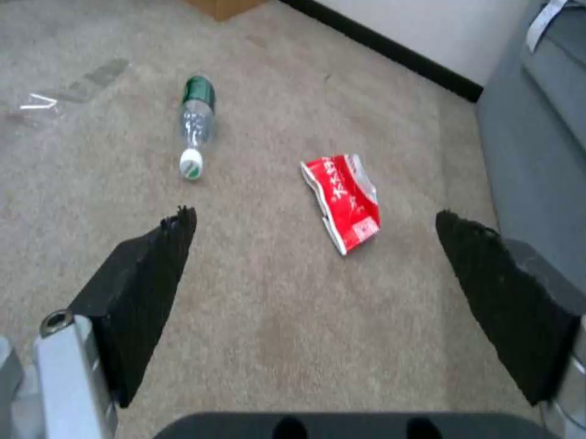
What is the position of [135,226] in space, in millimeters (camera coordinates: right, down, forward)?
(-197, 5, 367)

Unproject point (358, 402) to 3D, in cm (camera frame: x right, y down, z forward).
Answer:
(6.7, 14.3, 31.2)

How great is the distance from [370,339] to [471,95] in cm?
96.1

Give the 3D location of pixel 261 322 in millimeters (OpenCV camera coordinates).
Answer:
(-37, 86, 337)

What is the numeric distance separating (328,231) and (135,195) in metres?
0.275

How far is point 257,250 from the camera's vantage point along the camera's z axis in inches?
15.66

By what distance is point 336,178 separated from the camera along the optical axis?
50.5cm

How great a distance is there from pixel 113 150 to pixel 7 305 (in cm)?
21.1

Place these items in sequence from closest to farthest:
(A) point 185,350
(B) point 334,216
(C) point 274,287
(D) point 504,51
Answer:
(A) point 185,350 < (C) point 274,287 < (B) point 334,216 < (D) point 504,51

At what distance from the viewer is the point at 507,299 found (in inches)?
3.48

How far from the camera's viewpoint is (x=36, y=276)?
298 millimetres

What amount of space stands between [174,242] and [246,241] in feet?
0.991

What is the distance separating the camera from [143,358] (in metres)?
0.083

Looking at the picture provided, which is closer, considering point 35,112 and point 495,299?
point 495,299

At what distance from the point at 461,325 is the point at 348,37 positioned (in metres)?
0.911

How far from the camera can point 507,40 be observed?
3.053 ft

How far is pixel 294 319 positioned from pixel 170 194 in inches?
8.57

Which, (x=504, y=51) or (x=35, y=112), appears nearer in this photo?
(x=35, y=112)

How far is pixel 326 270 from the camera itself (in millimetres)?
410

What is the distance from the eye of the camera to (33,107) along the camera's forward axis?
44.2cm

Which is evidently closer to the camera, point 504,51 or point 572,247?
point 572,247

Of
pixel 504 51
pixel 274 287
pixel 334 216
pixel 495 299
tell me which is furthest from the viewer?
pixel 504 51

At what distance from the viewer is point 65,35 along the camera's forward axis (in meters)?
0.581
